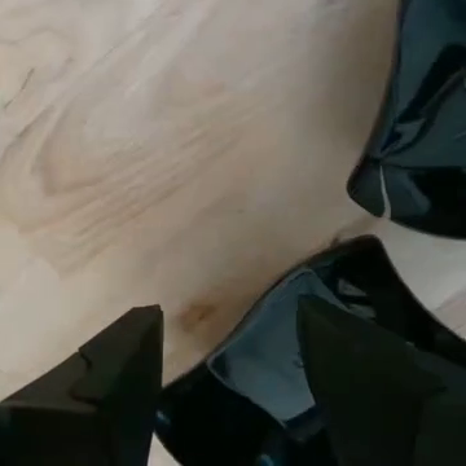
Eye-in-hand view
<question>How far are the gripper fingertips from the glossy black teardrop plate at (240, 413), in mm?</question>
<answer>38 millimeters</answer>
